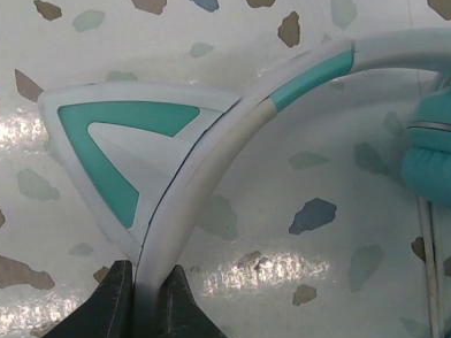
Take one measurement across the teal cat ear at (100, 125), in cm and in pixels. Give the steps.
True span ≈ 3.9 cm
Opposite edges: (46, 92), (175, 172)
Span in the image = √((175 − 46)² + (172 − 92)²) = 152 px
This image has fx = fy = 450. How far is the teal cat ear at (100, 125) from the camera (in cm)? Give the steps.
Depth = focal length × true span ÷ span in the image = 450 × 3.9 ÷ 152 = 11.5 cm
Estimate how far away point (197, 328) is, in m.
0.09
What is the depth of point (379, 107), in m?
0.17
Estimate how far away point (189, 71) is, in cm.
16.3
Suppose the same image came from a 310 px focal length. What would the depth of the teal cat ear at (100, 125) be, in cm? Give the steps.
Depth = focal length × true span ÷ span in the image = 310 × 3.9 ÷ 152 = 8.0 cm
